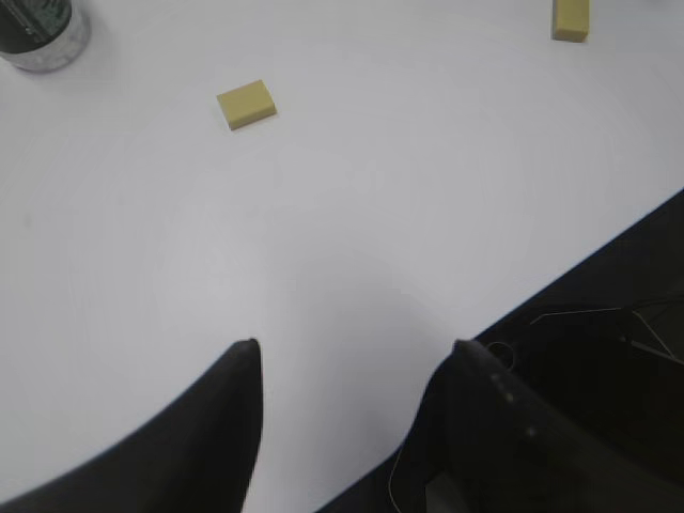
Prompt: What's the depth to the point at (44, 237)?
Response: 32.1 centimetres, roughly.

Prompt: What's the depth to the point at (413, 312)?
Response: 30.8 centimetres, roughly.

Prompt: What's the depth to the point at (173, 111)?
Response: 34.6 centimetres, roughly.

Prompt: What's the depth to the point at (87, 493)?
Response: 6.4 centimetres, roughly.

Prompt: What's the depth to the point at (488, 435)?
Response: 9.1 centimetres, roughly.

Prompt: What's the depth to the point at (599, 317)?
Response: 98.1 centimetres, roughly.

